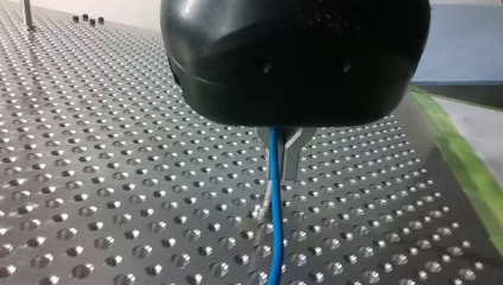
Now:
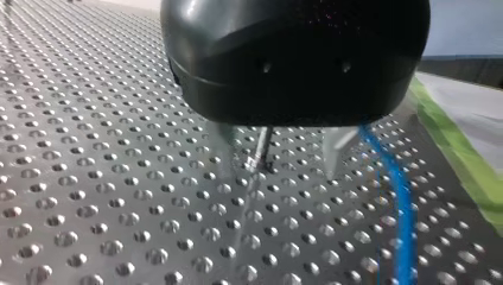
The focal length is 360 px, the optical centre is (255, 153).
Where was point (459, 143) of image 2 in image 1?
[487, 185]
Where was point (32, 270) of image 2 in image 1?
out of view
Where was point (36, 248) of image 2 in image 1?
out of view
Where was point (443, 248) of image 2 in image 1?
out of view
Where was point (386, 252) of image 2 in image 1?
out of view
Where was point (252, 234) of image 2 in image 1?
out of view
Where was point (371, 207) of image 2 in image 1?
[387, 267]
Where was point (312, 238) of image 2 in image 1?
out of view
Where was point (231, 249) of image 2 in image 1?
out of view
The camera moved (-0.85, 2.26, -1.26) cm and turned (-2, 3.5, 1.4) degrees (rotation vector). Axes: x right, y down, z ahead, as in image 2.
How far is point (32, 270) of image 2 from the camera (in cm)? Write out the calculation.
Match in image 1: out of view, so can't triangulate
Depth by eye ≈ 14.1 cm
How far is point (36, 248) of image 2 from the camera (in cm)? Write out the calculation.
Match in image 1: out of view, so can't triangulate
Depth by eye ≈ 15.0 cm
